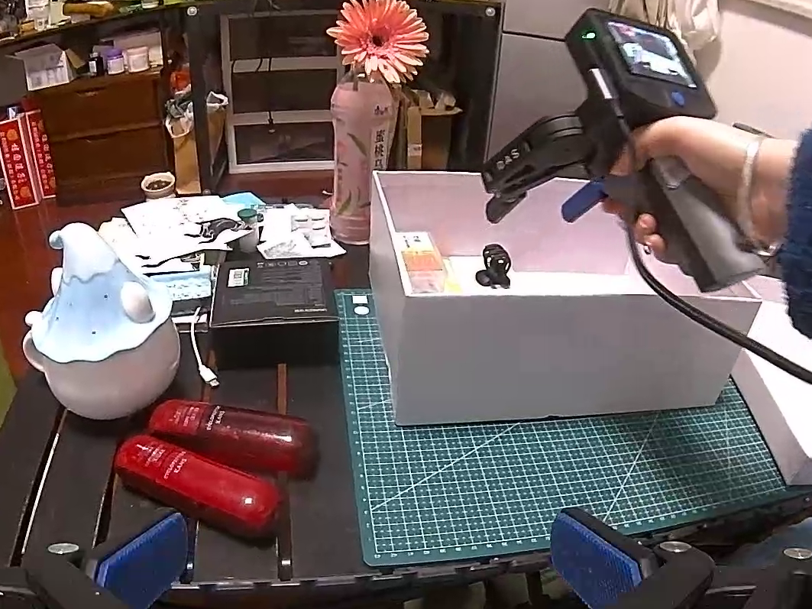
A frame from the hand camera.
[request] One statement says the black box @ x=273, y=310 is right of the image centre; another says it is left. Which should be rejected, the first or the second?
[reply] The first
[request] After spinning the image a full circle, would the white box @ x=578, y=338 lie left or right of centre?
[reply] Right
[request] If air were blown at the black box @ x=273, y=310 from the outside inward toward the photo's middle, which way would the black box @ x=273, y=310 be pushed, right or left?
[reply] Right
